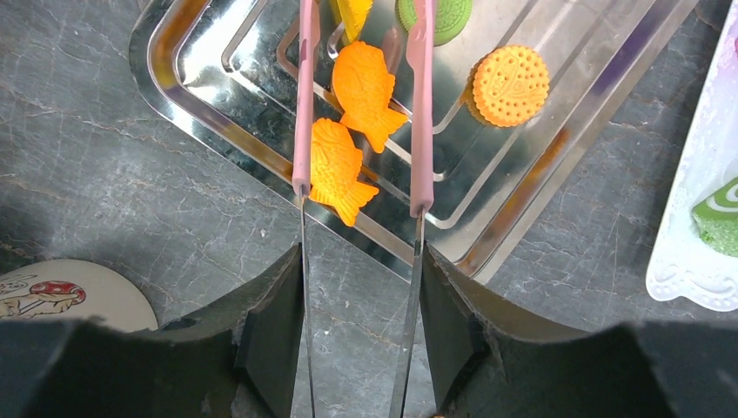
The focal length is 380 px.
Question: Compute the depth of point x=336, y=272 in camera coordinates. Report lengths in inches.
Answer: approx. 9.8 in

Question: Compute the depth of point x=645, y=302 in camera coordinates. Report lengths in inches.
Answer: approx. 11.3 in

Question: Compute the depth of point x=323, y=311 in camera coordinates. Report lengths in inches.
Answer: approx. 9.9 in

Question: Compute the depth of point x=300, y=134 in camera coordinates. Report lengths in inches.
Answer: approx. 5.7 in

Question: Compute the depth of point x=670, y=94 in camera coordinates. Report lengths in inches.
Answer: approx. 10.3 in

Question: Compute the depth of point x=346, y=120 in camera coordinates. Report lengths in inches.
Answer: approx. 8.7 in

